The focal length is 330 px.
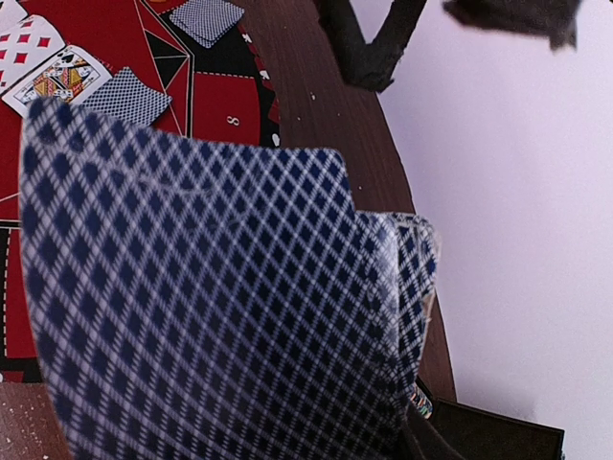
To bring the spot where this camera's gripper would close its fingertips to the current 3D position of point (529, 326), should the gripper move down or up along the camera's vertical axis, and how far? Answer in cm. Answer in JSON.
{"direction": "down", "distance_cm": 9.6}

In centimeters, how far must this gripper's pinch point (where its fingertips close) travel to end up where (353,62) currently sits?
11.2

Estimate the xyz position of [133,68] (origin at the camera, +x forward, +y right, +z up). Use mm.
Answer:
(247, -165, 148)

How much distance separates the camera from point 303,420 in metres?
0.057

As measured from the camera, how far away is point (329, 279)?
62 millimetres

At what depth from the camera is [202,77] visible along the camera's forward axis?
298 mm

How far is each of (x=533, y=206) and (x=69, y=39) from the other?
58.7 centimetres

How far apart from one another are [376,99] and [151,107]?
1.311ft

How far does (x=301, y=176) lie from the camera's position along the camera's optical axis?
0.062 meters

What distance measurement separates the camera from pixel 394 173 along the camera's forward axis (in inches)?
19.72

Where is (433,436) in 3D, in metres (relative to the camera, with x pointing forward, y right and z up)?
(0.060, 0.028, -0.048)

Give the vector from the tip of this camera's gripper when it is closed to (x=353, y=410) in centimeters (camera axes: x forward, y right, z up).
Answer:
(-3.0, 0.7, 1.6)

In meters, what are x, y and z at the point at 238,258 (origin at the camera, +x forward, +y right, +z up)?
(0.053, -0.012, -0.005)

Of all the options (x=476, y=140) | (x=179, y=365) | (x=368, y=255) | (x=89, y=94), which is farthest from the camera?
(x=476, y=140)

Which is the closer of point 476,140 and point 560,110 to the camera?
point 560,110

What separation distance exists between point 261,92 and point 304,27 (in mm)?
195

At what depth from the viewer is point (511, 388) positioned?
0.422 m

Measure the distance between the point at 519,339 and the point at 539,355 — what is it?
1.71 inches

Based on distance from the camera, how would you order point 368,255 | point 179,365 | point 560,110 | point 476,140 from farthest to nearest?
point 476,140
point 560,110
point 368,255
point 179,365

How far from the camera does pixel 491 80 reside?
0.408 m

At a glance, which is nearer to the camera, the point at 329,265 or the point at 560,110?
the point at 329,265

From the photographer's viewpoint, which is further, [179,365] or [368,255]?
[368,255]

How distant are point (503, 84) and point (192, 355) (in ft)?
1.703

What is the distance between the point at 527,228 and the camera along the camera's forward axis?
400 millimetres

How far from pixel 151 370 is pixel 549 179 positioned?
1.619ft

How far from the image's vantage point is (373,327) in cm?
6.4

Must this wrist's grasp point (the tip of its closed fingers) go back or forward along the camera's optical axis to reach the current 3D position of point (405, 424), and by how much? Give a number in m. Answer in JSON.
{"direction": "back", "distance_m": 0.025}
